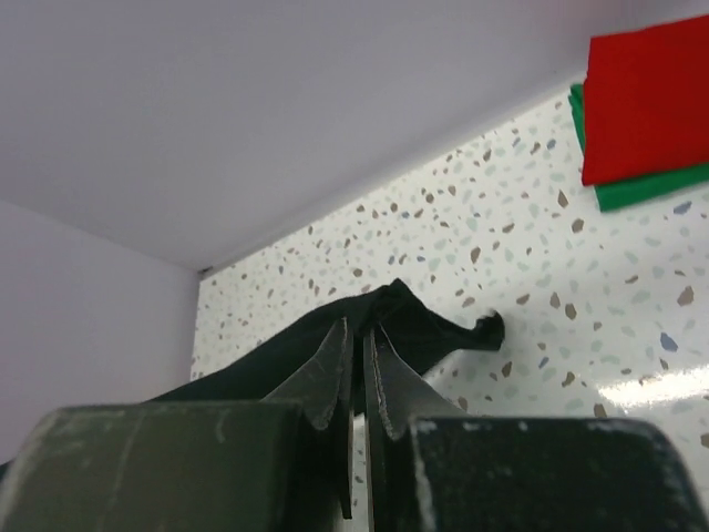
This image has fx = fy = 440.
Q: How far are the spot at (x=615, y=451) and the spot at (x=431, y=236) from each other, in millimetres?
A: 669
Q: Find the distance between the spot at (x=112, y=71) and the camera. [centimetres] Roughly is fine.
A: 59
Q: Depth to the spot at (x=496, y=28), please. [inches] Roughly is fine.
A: 23
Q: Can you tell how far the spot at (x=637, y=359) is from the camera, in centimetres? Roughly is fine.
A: 47
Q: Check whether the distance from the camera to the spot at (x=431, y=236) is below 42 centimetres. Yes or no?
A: No.
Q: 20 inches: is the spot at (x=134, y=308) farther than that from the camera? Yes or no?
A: Yes.
